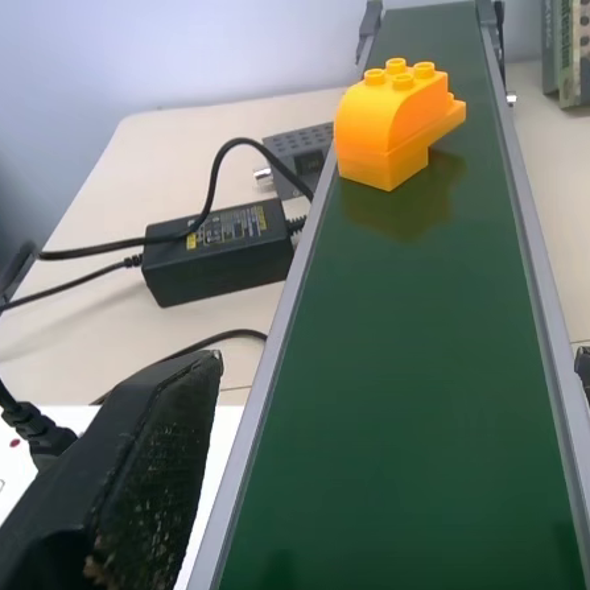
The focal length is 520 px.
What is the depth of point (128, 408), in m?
0.07
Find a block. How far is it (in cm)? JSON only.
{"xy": [397, 122], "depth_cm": 22.2}
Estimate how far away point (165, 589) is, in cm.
7.1
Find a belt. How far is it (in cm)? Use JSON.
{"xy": [424, 396], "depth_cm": 14.8}
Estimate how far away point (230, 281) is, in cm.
31.8
